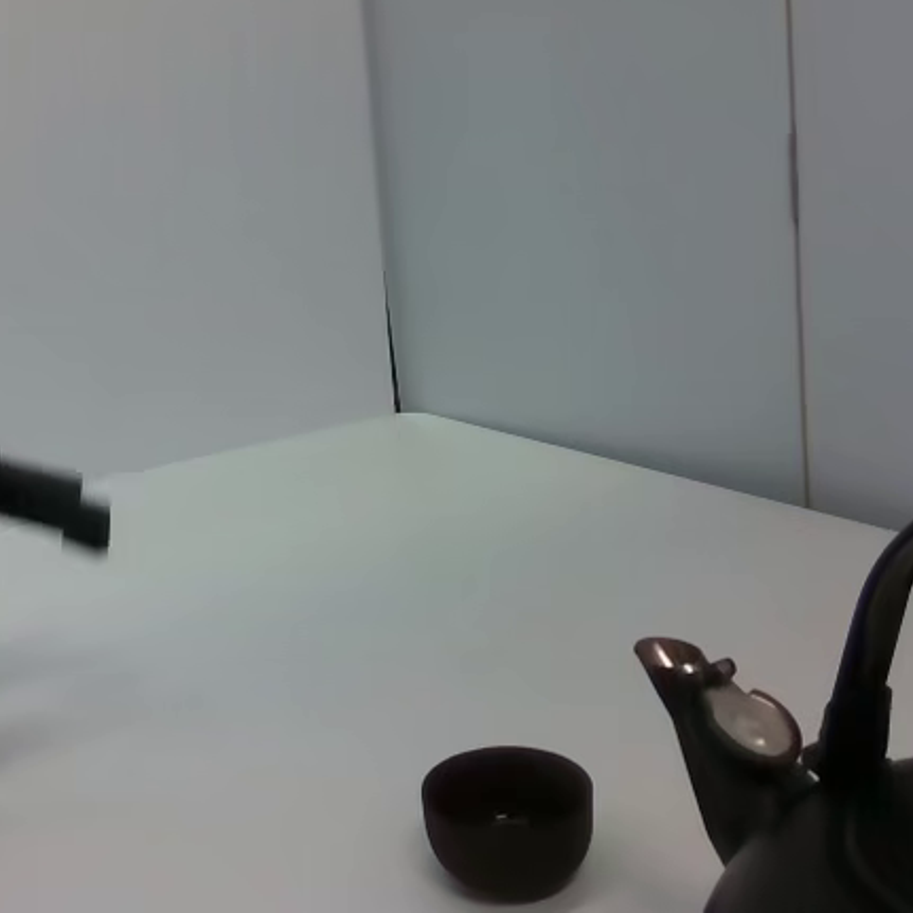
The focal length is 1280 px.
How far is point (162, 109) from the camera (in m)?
0.91
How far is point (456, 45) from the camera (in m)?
0.89
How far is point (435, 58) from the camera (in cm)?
91.6
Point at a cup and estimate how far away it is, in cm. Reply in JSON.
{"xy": [507, 818], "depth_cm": 39.7}
